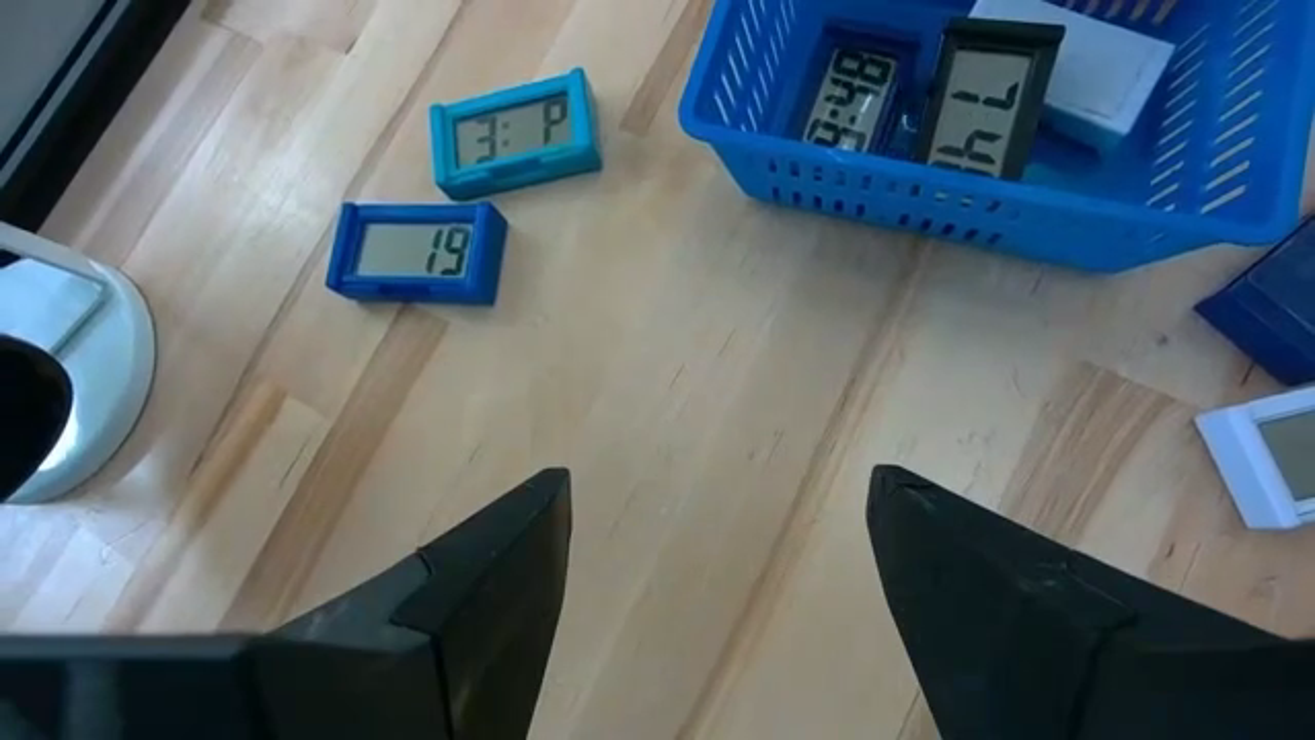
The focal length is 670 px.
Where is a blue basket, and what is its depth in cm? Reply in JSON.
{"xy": [1194, 188], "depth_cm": 18.8}
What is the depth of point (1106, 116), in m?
0.207
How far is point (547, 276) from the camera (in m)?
0.249
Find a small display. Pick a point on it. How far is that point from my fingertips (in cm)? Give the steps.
Where the fingertips would meet: at (725, 493), depth: about 11.0 cm
Small display: at (997, 52), depth: about 20.5 cm
Forward = object depth - fingertip depth = 20.5 - 11.0 = 9.5 cm
Right of the fingertips: about 9.4 cm
Down from the fingertips: about -12.0 cm
Distance = sqrt(forward^2 + right^2 + down^2) = sqrt(9.5^2 + 9.4^2 + (-12.0)^2) = 18.0 cm
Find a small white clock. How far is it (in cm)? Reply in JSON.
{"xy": [1258, 432], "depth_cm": 18.3}
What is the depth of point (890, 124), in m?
0.227
